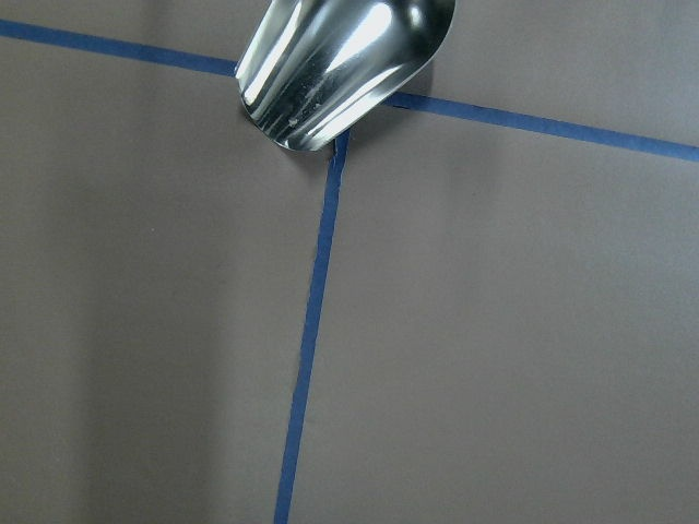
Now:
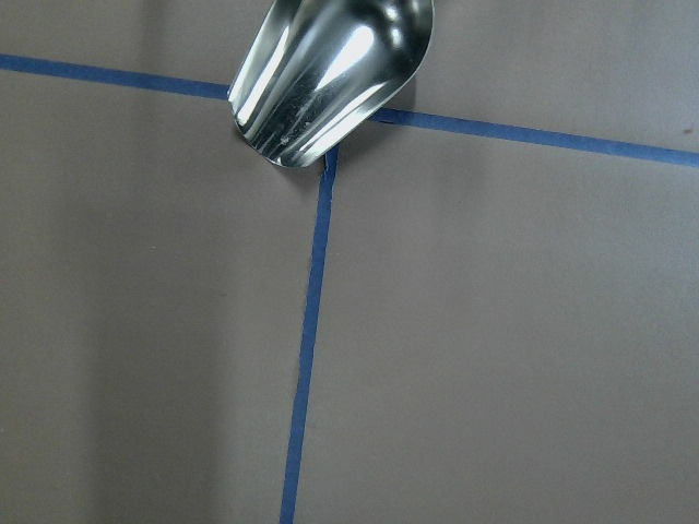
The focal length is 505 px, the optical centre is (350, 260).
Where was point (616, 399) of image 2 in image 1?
[625, 404]
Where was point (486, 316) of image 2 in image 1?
[496, 313]
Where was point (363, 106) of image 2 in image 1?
[377, 89]
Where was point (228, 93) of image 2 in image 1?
[236, 69]
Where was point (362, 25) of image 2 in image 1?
[379, 2]
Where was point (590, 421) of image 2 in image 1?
[597, 426]
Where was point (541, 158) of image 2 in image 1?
[561, 151]
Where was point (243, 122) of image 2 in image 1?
[250, 101]
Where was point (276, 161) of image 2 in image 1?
[284, 143]
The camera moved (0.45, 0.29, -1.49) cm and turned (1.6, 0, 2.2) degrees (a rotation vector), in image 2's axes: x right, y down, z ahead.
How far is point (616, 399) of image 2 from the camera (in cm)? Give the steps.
Same point in image 1: (625, 404)
Lens distortion: small
Without the rotation = (625, 404) rotated by (-1.6, 0, -2.2) degrees = (633, 409)
Parallax in x = 633 - 616 = 17 px
Pixels from centre = 633 - 350 = 283 px
Depth = (focal length * move right - pixels from centre * move ahead) / parallax = (505 * 0.45 - 283 * (-1.49)) / 17 = (227.25 - (-421.67)) / 17 = 648.92 / 17 = 38.2 cm
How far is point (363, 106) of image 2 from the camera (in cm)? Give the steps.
Same point in image 1: (377, 89)
Lens distortion: small
Without the rotation = (377, 89) rotated by (-1.6, 0, -2.2) degrees = (371, 104)
Parallax in x = 371 - 363 = 8 px, too small to triangulate
Estimated depth: about 32.8 cm
